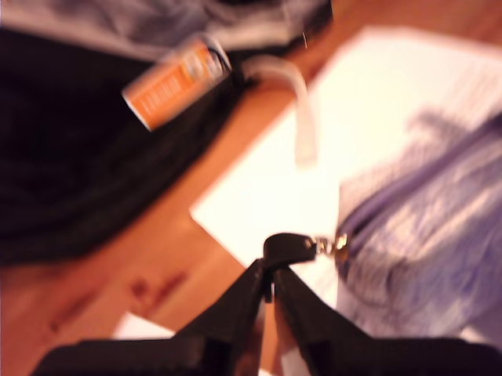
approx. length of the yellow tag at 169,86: 0.105 m
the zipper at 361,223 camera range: 0.218 m
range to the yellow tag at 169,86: 0.345 m
